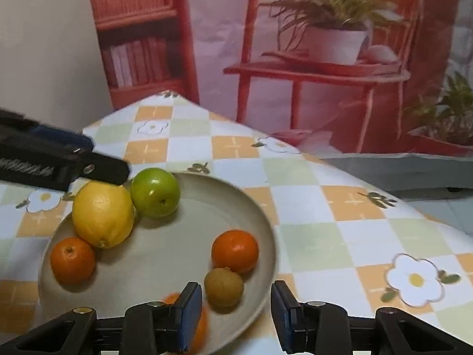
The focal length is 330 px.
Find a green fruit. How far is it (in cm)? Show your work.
Location: (154, 192)
Endpoints: (148, 168), (163, 219)
Size in the image = sqrt((163 - 148)^2 + (219 - 168)^2) = 53 px
True size ≈ 4.8 cm
Distance = focal length * true size / size in the image = 330 * 4.8 / 53 = 29.9 cm
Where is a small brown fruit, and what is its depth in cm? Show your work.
Location: (223, 288)
Endpoints: (223, 268), (223, 308)
Size in the image = 308 - 268 = 40 px
True size ≈ 2.9 cm
Distance = focal length * true size / size in the image = 330 * 2.9 / 40 = 23.9 cm
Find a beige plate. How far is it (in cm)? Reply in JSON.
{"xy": [252, 212], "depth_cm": 28.7}
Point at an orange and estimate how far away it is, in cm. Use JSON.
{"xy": [73, 261], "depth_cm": 24.3}
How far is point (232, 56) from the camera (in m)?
0.69
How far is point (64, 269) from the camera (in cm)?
24.1
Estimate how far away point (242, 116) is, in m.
0.80
